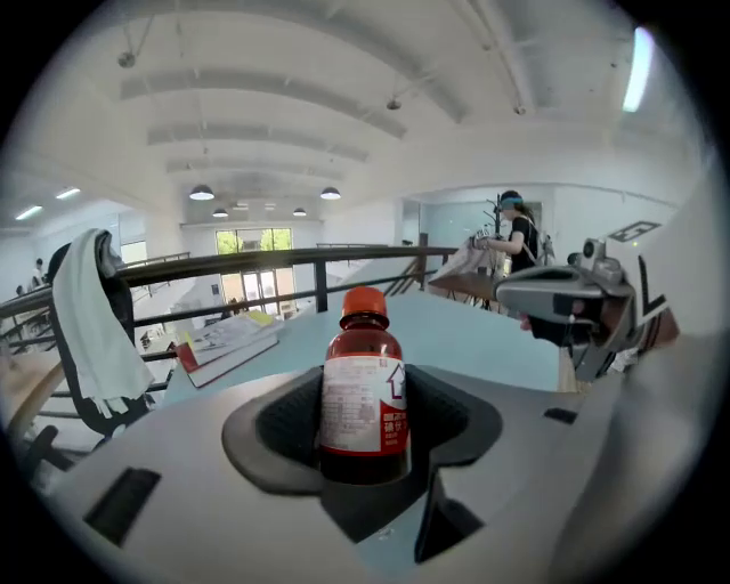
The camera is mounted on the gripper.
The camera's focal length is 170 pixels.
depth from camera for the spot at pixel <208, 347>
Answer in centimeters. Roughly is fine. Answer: 36 centimeters
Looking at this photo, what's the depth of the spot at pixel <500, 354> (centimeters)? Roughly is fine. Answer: 43 centimeters
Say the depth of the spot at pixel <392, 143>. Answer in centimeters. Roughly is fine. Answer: 391 centimeters
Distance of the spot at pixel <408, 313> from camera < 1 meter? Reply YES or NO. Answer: YES
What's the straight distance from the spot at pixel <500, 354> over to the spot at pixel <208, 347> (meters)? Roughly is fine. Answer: 0.85 meters
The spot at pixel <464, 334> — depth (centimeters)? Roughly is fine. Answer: 56 centimeters
